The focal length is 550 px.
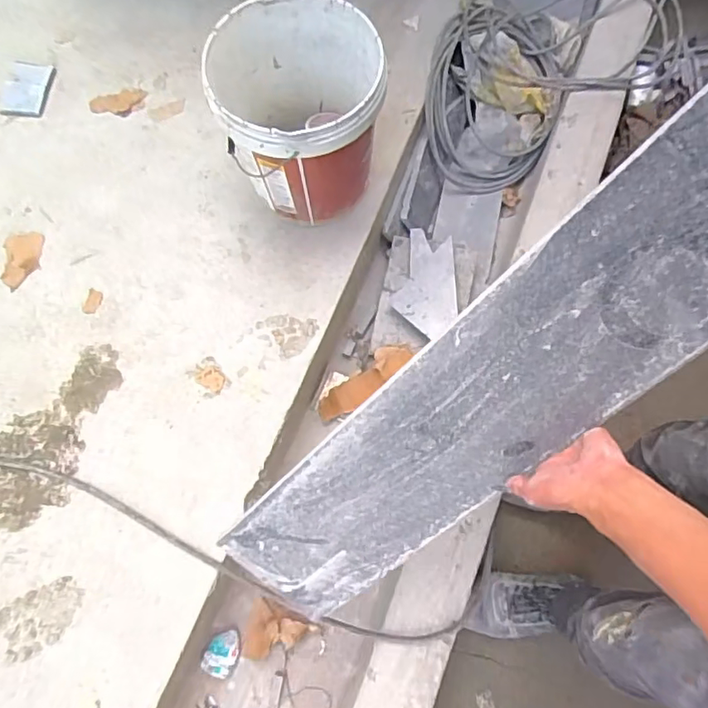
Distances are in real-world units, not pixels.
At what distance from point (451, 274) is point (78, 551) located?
94.3cm

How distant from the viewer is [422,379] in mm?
610

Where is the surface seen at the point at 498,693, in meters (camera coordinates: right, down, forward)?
(0.288, 0.677, 1.090)

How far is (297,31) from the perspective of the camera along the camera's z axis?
106.0 centimetres

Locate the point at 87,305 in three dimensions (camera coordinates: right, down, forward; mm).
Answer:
(-567, -103, 1174)

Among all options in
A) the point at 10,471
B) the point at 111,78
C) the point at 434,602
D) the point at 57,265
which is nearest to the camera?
the point at 434,602

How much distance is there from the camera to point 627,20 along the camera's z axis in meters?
1.324

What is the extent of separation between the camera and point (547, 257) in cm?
52.5

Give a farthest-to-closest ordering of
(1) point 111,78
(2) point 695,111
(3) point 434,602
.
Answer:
(1) point 111,78, (3) point 434,602, (2) point 695,111

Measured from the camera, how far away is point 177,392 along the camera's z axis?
1.113 meters

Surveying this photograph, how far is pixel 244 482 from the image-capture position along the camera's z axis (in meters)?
1.047

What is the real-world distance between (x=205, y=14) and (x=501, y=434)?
1.422m

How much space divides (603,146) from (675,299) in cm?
86.3

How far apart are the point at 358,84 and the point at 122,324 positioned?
69.0 centimetres

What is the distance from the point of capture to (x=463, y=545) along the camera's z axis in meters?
0.988

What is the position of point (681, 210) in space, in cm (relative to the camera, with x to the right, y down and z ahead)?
(29.0, -12.7, 48.3)

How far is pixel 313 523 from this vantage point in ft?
2.407

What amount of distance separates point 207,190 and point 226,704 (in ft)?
3.590

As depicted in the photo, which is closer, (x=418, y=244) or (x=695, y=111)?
(x=695, y=111)

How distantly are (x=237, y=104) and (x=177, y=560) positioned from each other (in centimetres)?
89.7

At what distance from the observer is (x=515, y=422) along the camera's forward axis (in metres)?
0.606

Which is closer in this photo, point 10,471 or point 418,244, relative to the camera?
point 10,471

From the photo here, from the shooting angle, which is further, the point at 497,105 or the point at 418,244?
the point at 497,105
